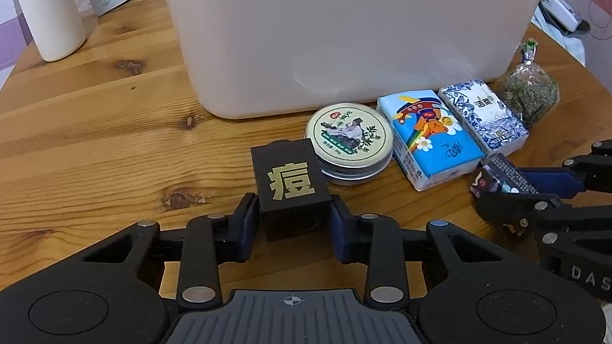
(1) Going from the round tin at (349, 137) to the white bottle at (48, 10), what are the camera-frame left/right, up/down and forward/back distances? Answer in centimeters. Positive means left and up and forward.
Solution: (+29.2, +12.9, +6.7)
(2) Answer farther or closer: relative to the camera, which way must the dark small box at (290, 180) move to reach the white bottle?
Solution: farther
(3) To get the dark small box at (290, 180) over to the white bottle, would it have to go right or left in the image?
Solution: left
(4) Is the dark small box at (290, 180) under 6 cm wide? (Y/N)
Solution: Y
